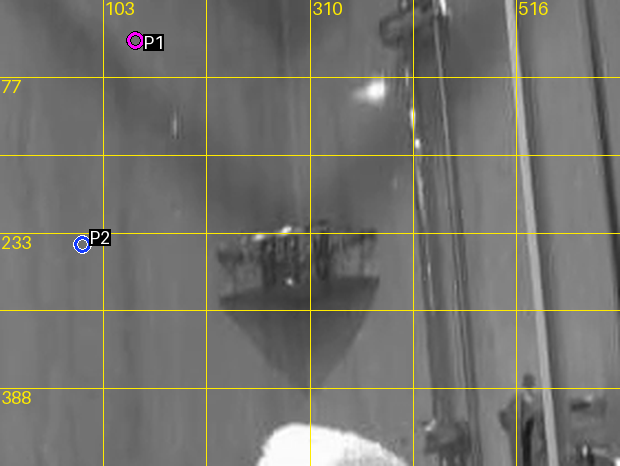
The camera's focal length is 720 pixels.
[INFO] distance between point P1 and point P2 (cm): 33
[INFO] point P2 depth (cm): 125
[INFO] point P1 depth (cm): 140
